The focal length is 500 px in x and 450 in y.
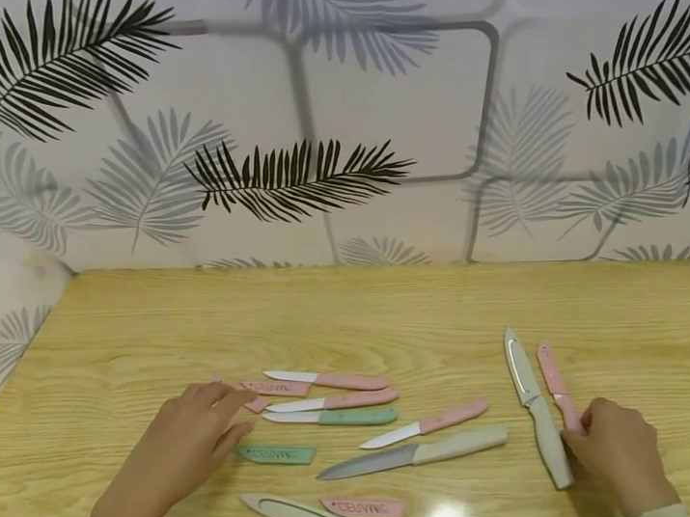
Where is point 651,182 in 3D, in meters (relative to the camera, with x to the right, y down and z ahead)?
(0.351, -0.097, 0.540)

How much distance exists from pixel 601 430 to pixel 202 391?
381mm

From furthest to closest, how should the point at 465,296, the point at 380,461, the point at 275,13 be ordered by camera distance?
the point at 465,296
the point at 380,461
the point at 275,13

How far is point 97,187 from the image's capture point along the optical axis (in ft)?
2.033

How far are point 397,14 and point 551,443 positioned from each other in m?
0.493

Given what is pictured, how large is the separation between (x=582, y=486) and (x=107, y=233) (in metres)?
0.666

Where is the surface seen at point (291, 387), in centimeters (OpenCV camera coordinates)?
(-6.1, 16.9, 59.9)

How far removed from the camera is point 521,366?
1.943 ft

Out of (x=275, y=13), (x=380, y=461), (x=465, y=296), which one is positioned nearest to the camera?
(x=275, y=13)

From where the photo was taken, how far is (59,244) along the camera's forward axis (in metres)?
0.707

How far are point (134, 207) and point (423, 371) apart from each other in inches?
16.56

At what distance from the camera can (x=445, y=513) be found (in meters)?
0.481

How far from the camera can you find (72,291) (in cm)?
75.7

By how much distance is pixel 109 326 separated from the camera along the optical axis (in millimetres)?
701

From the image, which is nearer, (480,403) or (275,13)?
(275,13)

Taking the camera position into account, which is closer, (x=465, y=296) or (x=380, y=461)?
(x=380, y=461)

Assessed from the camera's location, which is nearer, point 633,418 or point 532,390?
point 633,418

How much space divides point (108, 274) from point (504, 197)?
587mm

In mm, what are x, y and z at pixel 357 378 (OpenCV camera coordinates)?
(16, 159, 599)

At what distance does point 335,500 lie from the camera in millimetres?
503

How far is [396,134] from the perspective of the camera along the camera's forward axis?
0.541 meters

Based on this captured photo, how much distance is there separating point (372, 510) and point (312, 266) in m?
0.374

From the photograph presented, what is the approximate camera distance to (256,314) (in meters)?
0.692
